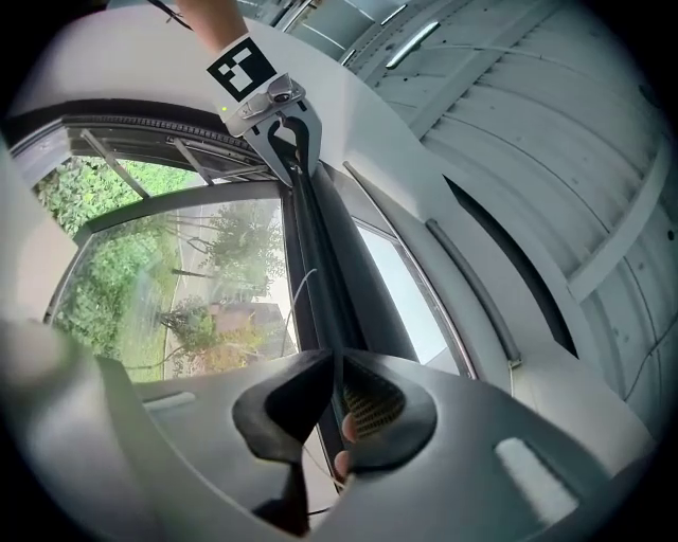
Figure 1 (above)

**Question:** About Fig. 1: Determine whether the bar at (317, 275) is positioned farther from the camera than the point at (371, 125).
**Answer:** No

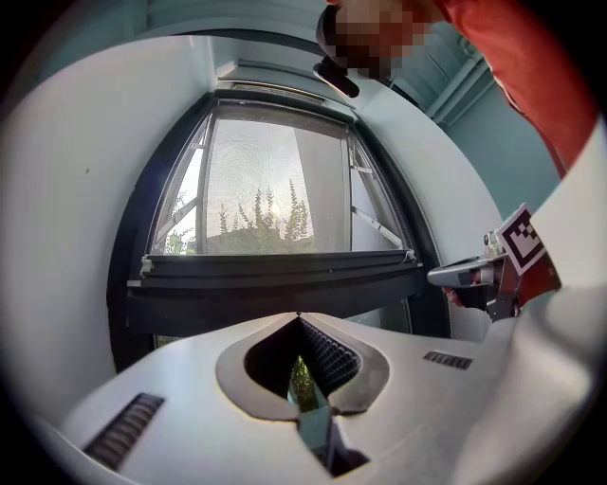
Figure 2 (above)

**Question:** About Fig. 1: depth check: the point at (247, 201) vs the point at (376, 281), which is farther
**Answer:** The more distant is the point at (247, 201).

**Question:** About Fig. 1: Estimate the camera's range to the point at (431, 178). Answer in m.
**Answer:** Approximately 0.529 meters.

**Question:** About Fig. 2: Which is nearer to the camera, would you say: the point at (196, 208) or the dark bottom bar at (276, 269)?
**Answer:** The dark bottom bar at (276, 269) is the nearer one.

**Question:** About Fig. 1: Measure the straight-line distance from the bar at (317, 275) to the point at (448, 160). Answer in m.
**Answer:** Around 1.548 meters.

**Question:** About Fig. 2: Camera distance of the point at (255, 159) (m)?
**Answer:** Close to 0.557 meters.

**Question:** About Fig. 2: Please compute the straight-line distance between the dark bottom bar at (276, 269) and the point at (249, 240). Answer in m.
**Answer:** About 0.380 meters apart.

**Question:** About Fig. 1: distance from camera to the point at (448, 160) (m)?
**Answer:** Around 1.009 meters.

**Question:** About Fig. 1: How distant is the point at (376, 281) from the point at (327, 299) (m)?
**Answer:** Roughly 0.059 meters in a straight line.

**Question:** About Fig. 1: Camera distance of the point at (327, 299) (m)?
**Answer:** The camera is 0.166 meters from the point at (327, 299).

